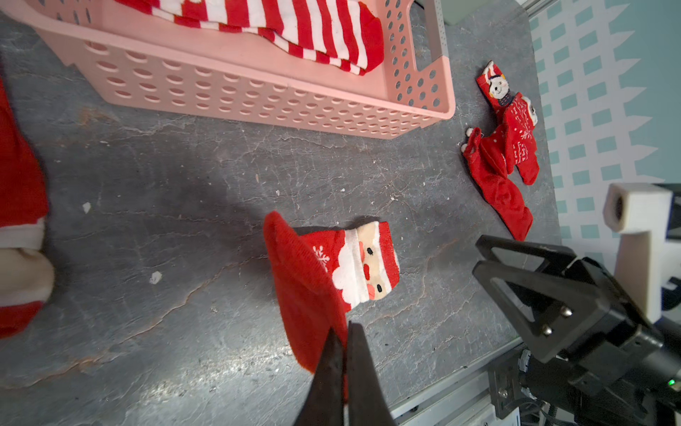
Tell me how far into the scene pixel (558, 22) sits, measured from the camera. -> approximately 62.6 cm
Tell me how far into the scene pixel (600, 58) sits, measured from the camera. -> approximately 55.7 cm
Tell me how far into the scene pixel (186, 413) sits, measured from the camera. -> approximately 16.8 cm
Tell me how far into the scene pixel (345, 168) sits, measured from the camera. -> approximately 26.4 cm
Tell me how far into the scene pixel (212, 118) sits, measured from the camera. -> approximately 20.0 cm
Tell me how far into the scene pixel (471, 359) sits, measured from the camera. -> approximately 33.4 cm
